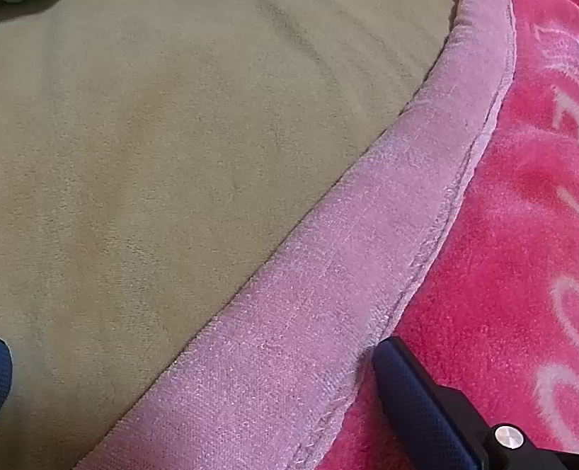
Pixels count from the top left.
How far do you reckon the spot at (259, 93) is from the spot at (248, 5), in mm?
55 millimeters
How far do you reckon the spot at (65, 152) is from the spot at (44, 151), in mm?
7 millimeters
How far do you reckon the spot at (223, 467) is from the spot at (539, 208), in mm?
135 millimeters
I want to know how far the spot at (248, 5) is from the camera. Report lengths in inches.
6.9 inches
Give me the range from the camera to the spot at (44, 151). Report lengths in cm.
12.7 centimeters
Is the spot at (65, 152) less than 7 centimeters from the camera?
no
